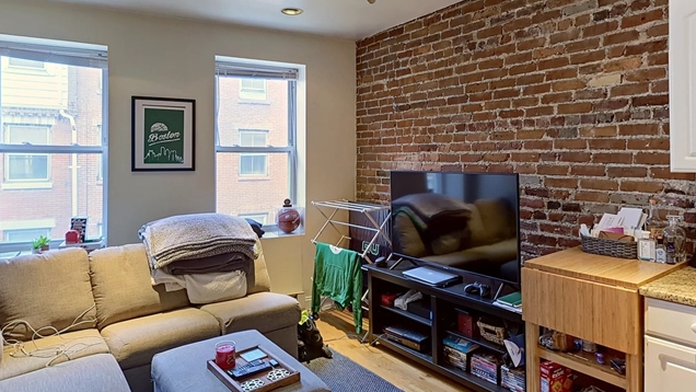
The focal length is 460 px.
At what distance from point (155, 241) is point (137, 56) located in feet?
4.69

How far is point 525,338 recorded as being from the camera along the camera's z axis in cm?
230

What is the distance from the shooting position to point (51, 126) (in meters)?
3.44

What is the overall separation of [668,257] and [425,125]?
1.92 m

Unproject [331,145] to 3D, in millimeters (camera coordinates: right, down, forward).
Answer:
(-151, -481, 4293)

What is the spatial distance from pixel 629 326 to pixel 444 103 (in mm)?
1996

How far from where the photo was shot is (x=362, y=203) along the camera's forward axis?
4.23 m

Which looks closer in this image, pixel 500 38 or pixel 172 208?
pixel 500 38

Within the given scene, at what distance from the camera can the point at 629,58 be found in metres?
2.23

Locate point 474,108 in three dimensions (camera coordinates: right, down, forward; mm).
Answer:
(876, -605, 3139)

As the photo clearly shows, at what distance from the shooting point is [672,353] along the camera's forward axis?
5.77 feet

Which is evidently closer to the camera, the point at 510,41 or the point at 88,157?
the point at 510,41

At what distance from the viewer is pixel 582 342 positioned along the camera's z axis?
2185 millimetres

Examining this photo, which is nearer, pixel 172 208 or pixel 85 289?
pixel 85 289

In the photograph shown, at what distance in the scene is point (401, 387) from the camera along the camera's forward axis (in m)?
2.93

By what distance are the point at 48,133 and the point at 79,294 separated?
133cm

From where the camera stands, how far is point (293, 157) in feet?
14.2

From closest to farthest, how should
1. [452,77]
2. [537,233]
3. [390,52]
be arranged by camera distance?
[537,233] → [452,77] → [390,52]

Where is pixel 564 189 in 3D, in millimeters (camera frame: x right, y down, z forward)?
(1229, -39, 2596)

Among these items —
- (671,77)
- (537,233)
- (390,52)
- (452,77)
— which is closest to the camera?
(671,77)

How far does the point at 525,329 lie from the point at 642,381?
52 cm

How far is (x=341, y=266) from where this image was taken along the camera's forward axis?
12.0ft

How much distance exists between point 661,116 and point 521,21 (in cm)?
103
